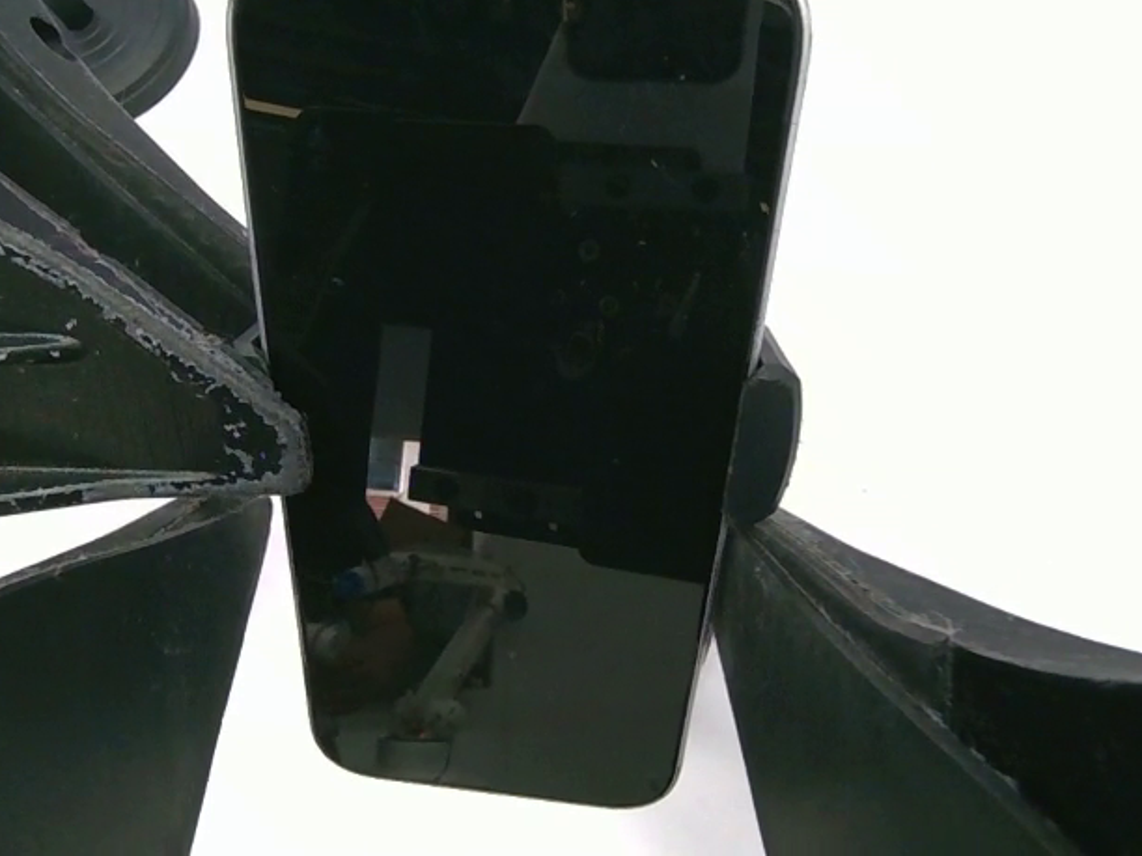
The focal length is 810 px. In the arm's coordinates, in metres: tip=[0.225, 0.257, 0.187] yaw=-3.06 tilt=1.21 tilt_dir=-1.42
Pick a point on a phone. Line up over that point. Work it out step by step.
Phone: at (517, 118)
Going straight down, the gripper lands at: (478, 503)
Error right in the image: about 0.017 m
Error up in the image: about 0.033 m
Image right, in the arm's axes = (cos(yaw), sin(yaw)) = (cos(-3.06), sin(-3.06)) = (-0.997, -0.082)
Image up, in the arm's axes = (-sin(yaw), cos(yaw)) = (0.082, -0.997)
Move = error right * image right + error up * image up = 0.017 * (-0.997, -0.082) + 0.033 * (0.082, -0.997) = (-0.014, -0.034) m
Target = tip + move = (0.225, 0.257) + (-0.014, -0.034) = (0.211, 0.223) m
Distance to move = sqrt((-0.014)^2 + (-0.034)^2) = 0.037 m
Already lined up (within 0.02 m)? 0.037 >= 0.02, so no
